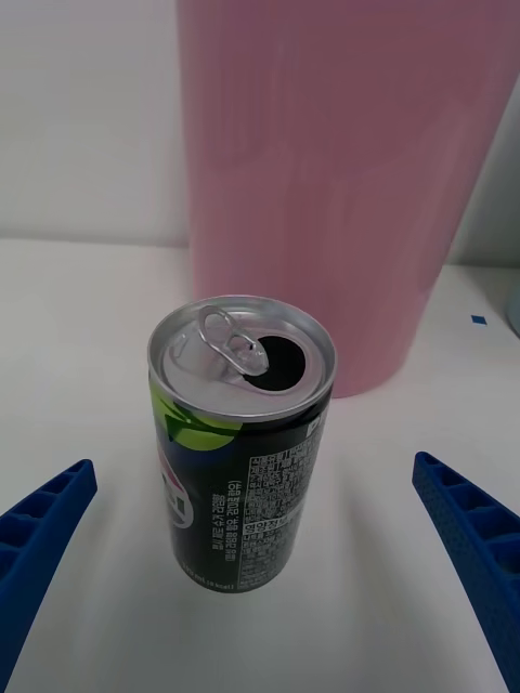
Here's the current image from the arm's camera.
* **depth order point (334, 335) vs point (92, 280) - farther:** Point (92, 280).
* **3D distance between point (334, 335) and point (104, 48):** 27 centimetres.
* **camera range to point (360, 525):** 19 centimetres.
